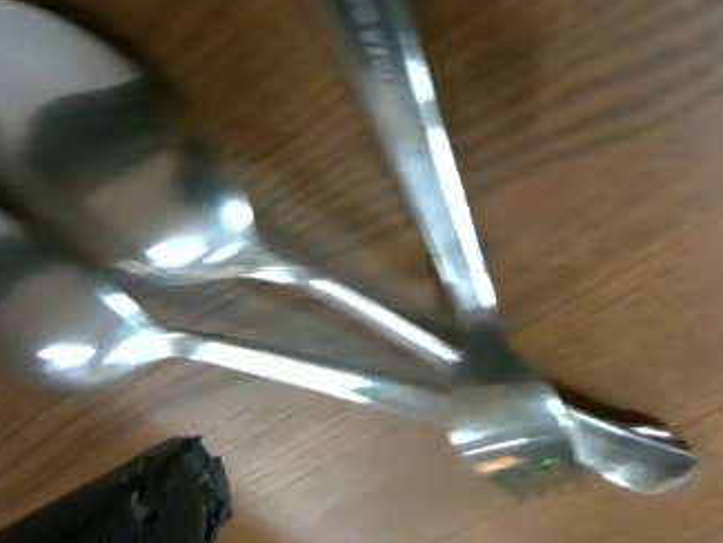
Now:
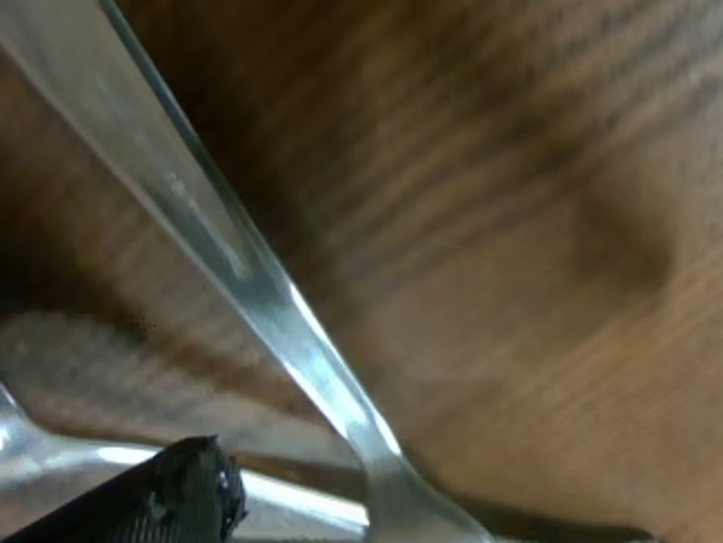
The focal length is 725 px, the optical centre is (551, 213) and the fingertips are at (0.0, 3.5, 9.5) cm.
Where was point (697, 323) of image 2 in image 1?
out of view
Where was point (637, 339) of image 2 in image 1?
[685, 251]
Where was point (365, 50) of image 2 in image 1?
out of view
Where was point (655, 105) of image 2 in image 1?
out of view
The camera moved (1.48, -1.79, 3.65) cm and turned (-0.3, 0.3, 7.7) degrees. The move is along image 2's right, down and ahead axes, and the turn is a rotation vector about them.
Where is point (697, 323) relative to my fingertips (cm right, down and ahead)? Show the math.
Match in image 1: out of view, so can't triangulate
Depth by eye ≈ 12.3 cm
Right of the camera = (x − centre x) × depth ÷ focal length = (697 − 551) × 12.3 ÷ 725 = 2.5 cm
Down from the camera = (y − centre y) × depth ÷ focal length = (323 − 213) × 12.3 ÷ 725 = 1.9 cm
From the fingertips = (right, down, depth) − fingertips = (2.5, 1.9, 12.3) − (0.0, 3.5, 9.5) = (2.5, -1.6, 2.8) cm
Would closing now pinch that exact spot? no
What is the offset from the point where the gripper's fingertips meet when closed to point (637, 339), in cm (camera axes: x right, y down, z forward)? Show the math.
Match in image 1: (685, 251)
Lens distortion: small
Without the rotation = (685, 251) rotated by (0.3, -0.3, -7.7) degrees = (685, 229)
Disparity in y = 229 − 339 = -110 px
Pixels from centre = 229 − 213 = 16 px
Depth = (focal length × move down − pixels from centre × move ahead) ÷ disparity = (725 × (-1.79) − 16 × 3.65) ÷ (-110) = (-1297.75 − 58.4) ÷ (-110) = -1356.15 ÷ (-110) = 12.3 cm
Right of the camera = (x − centre x) × depth ÷ focal length = (637 − 551) × 12.3 ÷ 725 = 1.5 cm
Down from the camera = (y − centre y) × depth ÷ focal length = (339 − 213) × 12.3 ÷ 725 = 2.1 cm
From the fingertips = (right, down, depth) − fingertips = (1.5, 2.1, 12.3) − (0.0, 3.5, 9.5) = (1.5, -1.4, 2.8) cm
Would closing now pinch that exact spot? no
